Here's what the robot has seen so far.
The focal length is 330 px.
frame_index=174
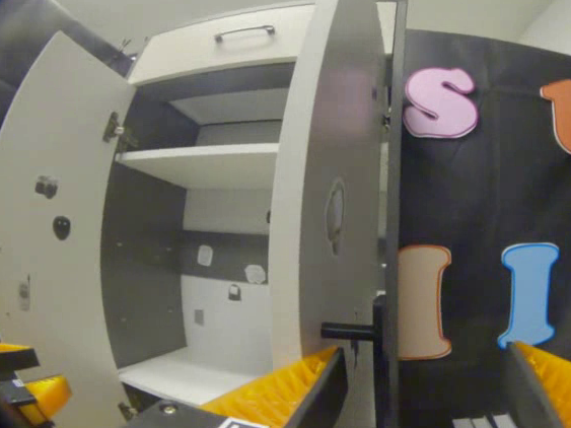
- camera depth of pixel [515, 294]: 55.6 cm
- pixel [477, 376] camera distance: 56.6 cm
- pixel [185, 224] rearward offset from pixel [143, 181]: 14.6 cm
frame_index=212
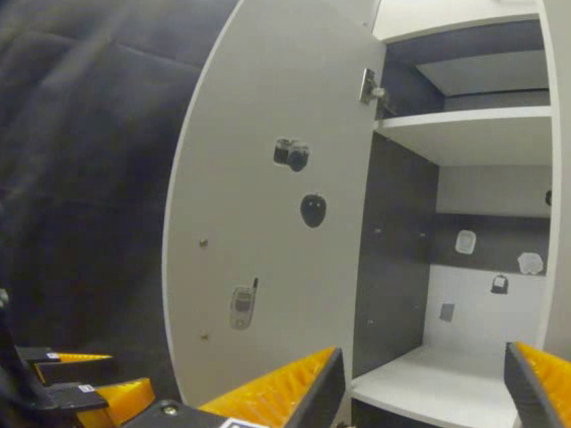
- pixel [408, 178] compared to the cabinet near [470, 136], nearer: The cabinet near [470, 136]
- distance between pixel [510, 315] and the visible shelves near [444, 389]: 22.3 cm
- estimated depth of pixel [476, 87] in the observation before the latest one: 65.6 cm
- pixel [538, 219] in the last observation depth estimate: 45.3 cm
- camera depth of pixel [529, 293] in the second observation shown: 45.3 cm
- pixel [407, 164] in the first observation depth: 69.4 cm
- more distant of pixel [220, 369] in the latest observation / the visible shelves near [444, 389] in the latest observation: The visible shelves near [444, 389] in the latest observation
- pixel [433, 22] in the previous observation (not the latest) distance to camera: 157.3 cm
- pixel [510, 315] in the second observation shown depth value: 47.5 cm
